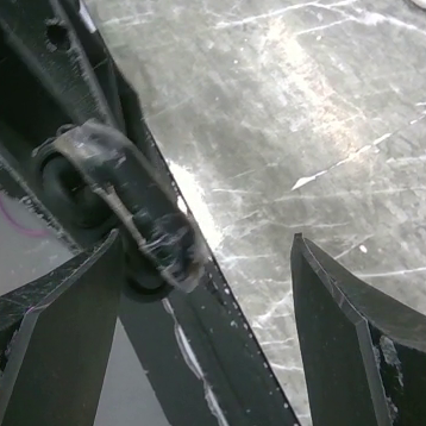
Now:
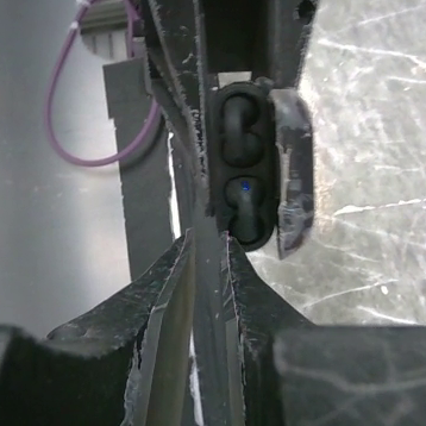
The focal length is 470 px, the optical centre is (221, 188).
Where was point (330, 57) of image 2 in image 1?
[233, 38]
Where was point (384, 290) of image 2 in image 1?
[364, 249]
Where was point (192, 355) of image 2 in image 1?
[200, 375]
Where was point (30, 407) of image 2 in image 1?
on the gripper
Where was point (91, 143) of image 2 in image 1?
hidden
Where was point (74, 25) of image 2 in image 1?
out of view
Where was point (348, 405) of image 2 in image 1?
on the gripper
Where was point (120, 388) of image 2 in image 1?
on the gripper
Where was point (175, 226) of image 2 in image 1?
hidden
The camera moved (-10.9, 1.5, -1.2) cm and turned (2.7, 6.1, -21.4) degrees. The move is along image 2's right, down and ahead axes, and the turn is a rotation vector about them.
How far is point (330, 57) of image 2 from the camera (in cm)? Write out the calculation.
In image 1: (233, 38)
Lens distortion: small
Corrected for the turn = (233, 38) rotated by (-2.7, -6.1, 21.4) degrees = (233, 67)
Shift in x = 233 - 330 = -97 px
Pixels from centre = 233 - 221 = 12 px
Depth = (focal length · move right - pixels from centre · move ahead) / shift = (470 · (-10.9) - 12 · (-1.2)) / (-97) = (-5123 - (-14.4)) / (-97) = -5108.6 / (-97) = 52.7 cm
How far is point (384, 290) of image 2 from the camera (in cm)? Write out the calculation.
In image 1: (364, 249)
Lens distortion: small
Corrected for the turn = (364, 249) rotated by (-2.7, -6.1, 21.4) degrees = (278, 308)
Shift in x = 278 - 384 = -106 px
Pixels from centre = 278 - 221 = 57 px
Depth = (focal length · move right - pixels from centre · move ahead) / shift = (470 · (-10.9) - 57 · (-1.2)) / (-106) = (-5123 - (-68.4)) / (-106) = -5054.6 / (-106) = 47.7 cm
